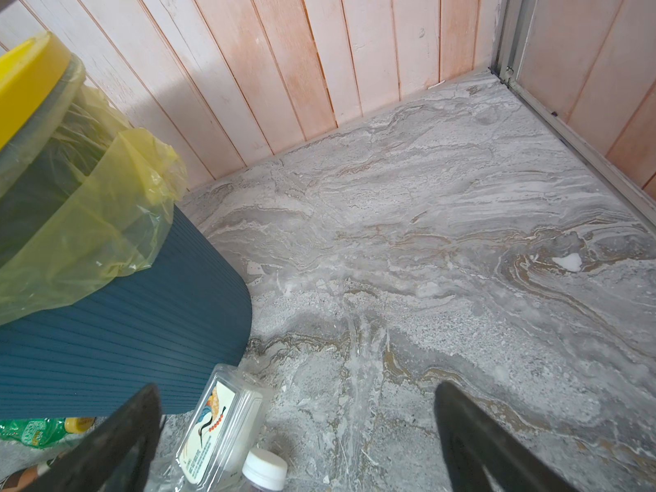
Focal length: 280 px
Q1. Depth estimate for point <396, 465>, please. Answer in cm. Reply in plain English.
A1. The camera sees point <396, 465> at a depth of 25 centimeters.

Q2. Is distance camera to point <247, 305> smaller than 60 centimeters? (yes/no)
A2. Yes.

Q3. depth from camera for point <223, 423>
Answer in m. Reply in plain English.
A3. Along the camera's viewing axis, point <223, 423> is 0.25 meters out.

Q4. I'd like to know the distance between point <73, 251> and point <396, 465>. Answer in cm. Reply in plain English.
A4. The actual distance between point <73, 251> and point <396, 465> is close to 29 centimeters.

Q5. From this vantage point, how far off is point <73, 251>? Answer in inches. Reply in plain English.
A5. Point <73, 251> has a depth from the camera of 5 inches.

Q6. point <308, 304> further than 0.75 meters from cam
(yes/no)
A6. No.

